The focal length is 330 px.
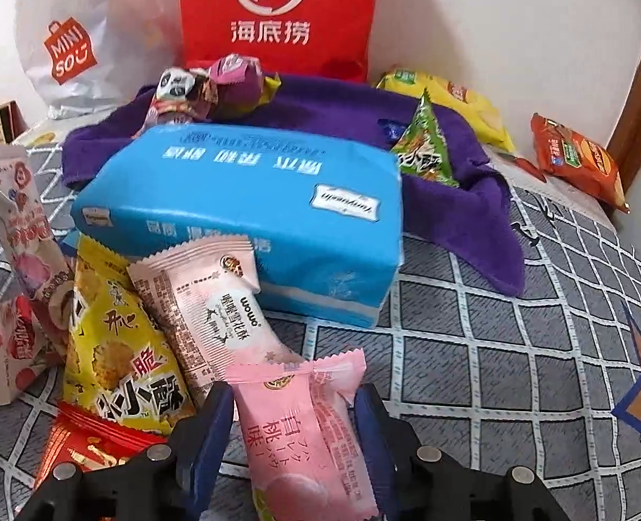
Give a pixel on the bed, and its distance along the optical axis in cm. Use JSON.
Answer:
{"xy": [500, 372], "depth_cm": 14.6}

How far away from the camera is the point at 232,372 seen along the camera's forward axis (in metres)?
0.108

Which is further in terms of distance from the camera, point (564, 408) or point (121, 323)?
point (564, 408)

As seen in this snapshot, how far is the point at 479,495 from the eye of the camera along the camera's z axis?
57mm

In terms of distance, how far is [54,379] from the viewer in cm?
11.4

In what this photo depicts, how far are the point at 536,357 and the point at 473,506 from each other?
0.132 m

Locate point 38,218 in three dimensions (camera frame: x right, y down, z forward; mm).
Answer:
(-123, -25, 104)

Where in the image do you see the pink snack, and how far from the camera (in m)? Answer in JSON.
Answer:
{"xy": [309, 446], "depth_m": 0.094}

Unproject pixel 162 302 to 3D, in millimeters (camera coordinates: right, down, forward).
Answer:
(-62, 15, 117)

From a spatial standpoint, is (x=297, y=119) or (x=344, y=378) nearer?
(x=344, y=378)

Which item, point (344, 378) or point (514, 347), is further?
point (514, 347)

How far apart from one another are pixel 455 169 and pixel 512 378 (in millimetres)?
155

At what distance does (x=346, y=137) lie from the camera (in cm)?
29.1

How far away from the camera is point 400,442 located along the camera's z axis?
76 mm

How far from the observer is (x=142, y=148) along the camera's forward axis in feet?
0.491

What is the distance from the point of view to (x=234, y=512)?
0.296ft

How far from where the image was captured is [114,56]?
0.292 meters

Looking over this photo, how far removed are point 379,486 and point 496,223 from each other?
0.172m

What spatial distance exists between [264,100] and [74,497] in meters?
0.319
